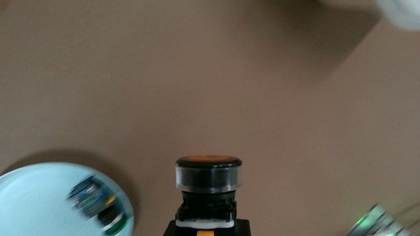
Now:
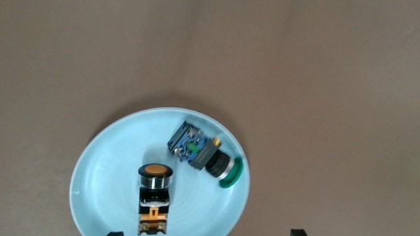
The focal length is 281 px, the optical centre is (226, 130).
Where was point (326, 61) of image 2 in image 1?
hidden
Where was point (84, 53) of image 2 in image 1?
[23, 107]
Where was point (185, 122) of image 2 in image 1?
[90, 179]
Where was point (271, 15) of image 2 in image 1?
[187, 119]
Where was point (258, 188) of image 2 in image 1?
out of view
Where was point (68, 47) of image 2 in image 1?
[12, 100]
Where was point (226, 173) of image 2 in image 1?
[111, 225]
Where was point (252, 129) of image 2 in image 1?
[148, 195]
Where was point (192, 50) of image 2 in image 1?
[114, 127]
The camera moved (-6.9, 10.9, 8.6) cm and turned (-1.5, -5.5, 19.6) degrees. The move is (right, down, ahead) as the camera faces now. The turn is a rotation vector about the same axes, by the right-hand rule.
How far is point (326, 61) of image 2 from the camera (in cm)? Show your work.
Match in image 1: hidden, so can't triangulate
Depth ≈ 33.0 cm
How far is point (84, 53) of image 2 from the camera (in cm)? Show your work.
Match in image 1: (23, 107)
Lens distortion: small
With the camera's turn undone = (23, 107) rotated by (1.5, 5.5, -19.6) degrees = (64, 162)
Shift in y = 162 − 53 = 109 px
Pixels from centre = 162 − 130 = 32 px
Depth = (focal length × move down − pixels from centre × move ahead) / shift = (281 × 10.9 − 32 × 8.6) / 109 = (3062.9 − 275.2) / 109 = 2787.7 / 109 = 25.6 cm
